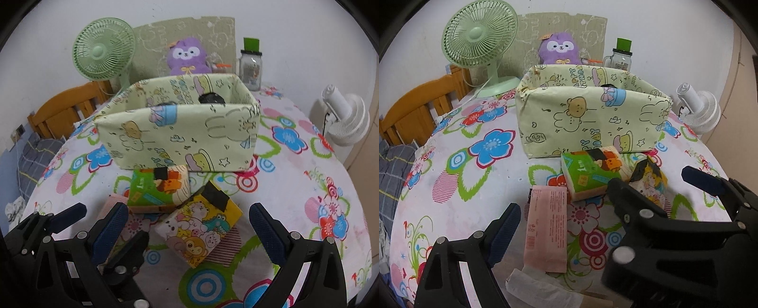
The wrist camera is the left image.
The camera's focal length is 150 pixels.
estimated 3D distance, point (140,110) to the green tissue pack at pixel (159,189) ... 0.087 meters
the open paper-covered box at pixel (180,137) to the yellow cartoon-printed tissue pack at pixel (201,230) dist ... 0.096 meters
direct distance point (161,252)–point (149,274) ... 0.030 meters
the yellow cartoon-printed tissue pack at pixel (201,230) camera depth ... 0.118 meters
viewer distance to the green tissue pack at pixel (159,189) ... 0.157 meters
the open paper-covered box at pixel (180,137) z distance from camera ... 0.155 meters
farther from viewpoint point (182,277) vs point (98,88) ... Point (98,88)
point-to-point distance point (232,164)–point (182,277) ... 0.142 meters
